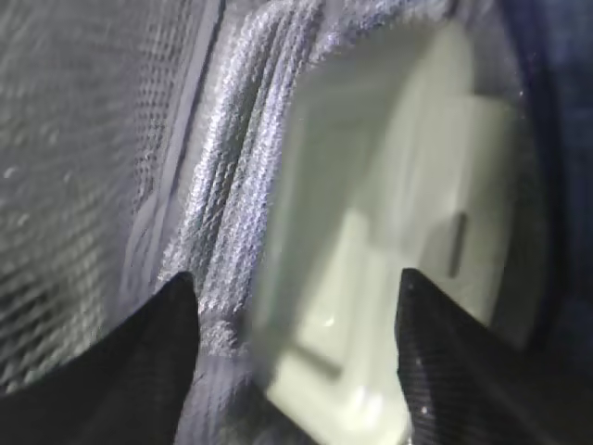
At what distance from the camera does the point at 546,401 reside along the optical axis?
0.07 m

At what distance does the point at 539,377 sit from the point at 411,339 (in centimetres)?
3.6

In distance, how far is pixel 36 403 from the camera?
65 mm

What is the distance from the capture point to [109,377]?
0.239ft

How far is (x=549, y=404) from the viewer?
0.212ft

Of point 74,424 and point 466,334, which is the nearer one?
point 74,424

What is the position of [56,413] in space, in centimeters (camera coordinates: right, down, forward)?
(-3.3, 2.8, 6.3)

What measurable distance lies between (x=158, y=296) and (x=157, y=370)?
0.02 m

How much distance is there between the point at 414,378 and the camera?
10.6 cm

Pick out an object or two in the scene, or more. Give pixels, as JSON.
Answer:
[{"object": "pale green lunch box", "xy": [388, 231]}]

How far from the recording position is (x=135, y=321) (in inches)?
3.62

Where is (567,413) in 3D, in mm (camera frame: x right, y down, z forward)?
(36, 28, 62)

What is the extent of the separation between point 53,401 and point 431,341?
0.227ft

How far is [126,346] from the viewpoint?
8.3 centimetres

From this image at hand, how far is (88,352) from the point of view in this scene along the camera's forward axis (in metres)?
0.08

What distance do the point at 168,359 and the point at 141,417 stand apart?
0.02 meters
